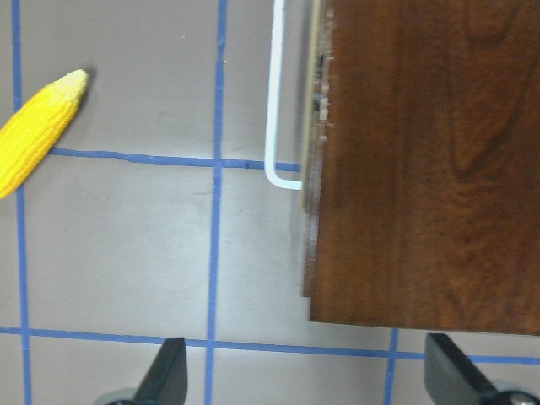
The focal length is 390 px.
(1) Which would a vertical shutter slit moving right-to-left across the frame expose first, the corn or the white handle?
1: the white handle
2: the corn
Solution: 1: the white handle
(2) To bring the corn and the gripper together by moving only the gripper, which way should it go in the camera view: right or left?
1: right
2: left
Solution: 2: left
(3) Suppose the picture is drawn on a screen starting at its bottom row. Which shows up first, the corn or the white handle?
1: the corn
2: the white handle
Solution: 1: the corn
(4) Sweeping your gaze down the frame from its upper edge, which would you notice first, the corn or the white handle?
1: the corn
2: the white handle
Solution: 2: the white handle
